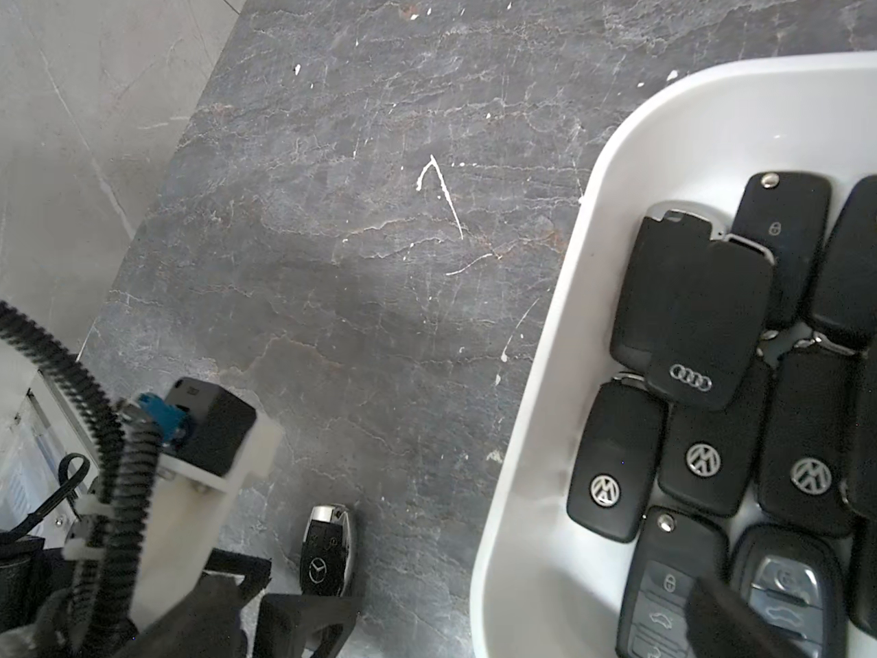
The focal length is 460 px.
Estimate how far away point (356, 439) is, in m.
0.300
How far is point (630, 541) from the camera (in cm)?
20.1
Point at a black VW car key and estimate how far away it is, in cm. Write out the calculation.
Position in the image: (624, 425)
Endpoints: (579, 447), (655, 466)
Size in pixels = sqrt((655 - 579)**2 + (466 - 447)**2) = 78 px
True size ~ 3.3 cm
Distance from the camera = focal length * true size / size in pixels = 460 * 3.3 / 78 = 19.5 cm
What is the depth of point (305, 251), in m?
0.366
